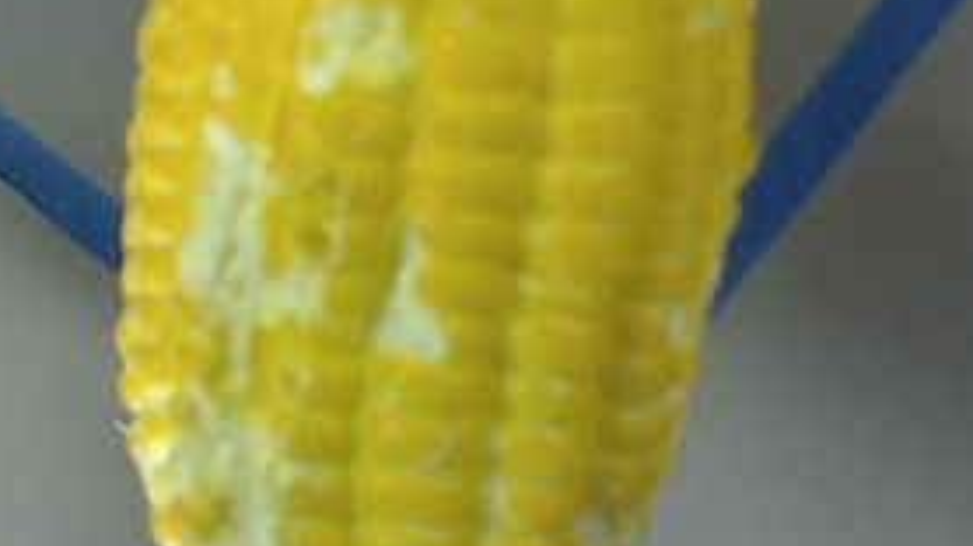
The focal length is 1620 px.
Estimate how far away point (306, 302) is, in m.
0.117
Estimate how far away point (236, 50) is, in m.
0.119
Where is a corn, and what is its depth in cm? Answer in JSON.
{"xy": [442, 124], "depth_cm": 11.3}
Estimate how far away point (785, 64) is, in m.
0.254
